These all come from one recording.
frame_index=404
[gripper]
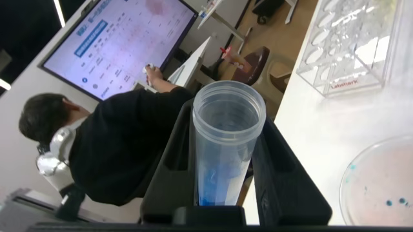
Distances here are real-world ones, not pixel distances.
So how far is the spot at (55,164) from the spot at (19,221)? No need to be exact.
43 cm
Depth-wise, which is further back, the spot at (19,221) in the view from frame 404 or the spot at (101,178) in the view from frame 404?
the spot at (19,221) in the view from frame 404
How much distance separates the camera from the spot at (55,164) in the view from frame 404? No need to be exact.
138 cm
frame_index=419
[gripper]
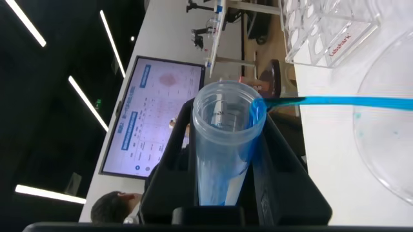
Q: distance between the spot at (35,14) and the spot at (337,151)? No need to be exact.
453 cm
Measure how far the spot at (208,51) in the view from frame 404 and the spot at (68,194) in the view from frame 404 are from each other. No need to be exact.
294 cm
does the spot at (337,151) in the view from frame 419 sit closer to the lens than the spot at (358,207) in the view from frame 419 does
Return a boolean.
false
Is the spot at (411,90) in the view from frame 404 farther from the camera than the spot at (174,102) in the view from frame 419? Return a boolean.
false
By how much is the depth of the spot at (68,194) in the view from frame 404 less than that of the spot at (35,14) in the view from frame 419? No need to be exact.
183 cm
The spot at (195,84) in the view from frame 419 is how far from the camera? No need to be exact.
333 cm
